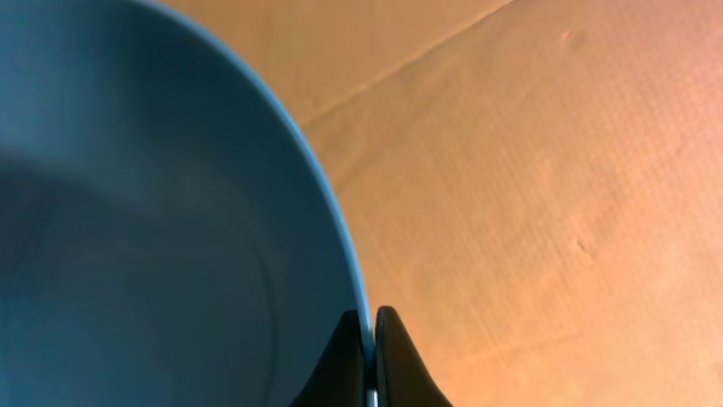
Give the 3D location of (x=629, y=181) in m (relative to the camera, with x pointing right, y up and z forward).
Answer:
(0.212, 0.017, 0.309)

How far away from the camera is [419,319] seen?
0.393 metres

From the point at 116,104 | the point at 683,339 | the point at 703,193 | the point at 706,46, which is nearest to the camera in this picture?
the point at 116,104

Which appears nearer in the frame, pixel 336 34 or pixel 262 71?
pixel 336 34

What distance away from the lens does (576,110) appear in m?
0.301

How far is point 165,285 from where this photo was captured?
0.126 meters

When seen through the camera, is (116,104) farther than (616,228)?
No

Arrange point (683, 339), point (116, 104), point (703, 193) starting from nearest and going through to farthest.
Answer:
point (116, 104) < point (703, 193) < point (683, 339)

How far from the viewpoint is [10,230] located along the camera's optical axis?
129mm

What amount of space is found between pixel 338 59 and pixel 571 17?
17.9 centimetres

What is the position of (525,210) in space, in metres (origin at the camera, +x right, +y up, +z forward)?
(0.140, -0.006, 0.335)

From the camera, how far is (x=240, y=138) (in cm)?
11.8

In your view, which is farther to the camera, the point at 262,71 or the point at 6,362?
the point at 262,71

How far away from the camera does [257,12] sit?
1.086 feet

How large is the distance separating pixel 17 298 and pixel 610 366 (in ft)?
1.422

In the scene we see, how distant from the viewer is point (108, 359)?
0.423 ft

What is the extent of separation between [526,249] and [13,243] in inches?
13.42

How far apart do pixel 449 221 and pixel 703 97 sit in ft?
0.671

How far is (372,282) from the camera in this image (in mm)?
392

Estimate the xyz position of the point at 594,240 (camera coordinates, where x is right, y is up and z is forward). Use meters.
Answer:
(0.196, -0.031, 0.330)

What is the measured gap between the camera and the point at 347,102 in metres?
0.339

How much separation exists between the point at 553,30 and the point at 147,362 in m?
0.322

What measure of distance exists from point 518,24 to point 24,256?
321 millimetres
